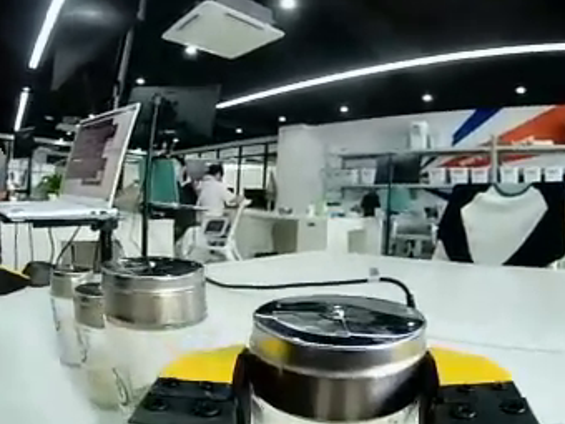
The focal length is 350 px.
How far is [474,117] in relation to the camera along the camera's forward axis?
461.0 centimetres

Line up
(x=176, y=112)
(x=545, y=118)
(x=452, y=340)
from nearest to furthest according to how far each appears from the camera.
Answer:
(x=452, y=340) < (x=176, y=112) < (x=545, y=118)

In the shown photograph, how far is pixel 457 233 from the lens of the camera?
105.1cm

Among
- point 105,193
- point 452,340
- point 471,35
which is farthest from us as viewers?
point 471,35

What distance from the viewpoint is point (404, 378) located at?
8.7 centimetres

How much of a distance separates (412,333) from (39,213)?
2.285 ft

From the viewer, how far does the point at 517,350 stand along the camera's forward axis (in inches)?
11.65

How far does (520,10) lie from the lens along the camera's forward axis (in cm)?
246.2

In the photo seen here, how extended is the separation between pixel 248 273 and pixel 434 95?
5267mm

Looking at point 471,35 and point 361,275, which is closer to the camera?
point 361,275

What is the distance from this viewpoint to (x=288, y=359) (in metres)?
0.09

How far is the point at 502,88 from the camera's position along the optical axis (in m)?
4.25

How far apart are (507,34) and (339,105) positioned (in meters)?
3.11

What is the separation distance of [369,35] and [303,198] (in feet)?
9.85

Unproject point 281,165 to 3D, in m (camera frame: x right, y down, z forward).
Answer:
(-0.021, -0.799, 6.010)

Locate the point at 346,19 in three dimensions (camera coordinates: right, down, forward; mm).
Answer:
(637, -2091, 3344)

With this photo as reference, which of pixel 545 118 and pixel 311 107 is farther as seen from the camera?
pixel 311 107

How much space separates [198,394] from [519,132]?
536.4 centimetres

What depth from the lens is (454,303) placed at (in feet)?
1.66

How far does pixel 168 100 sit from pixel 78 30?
121.5 centimetres

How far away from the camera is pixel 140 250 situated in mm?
2056

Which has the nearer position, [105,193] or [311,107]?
[105,193]

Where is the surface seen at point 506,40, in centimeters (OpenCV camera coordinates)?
(253.3, -199.7, 309.5)
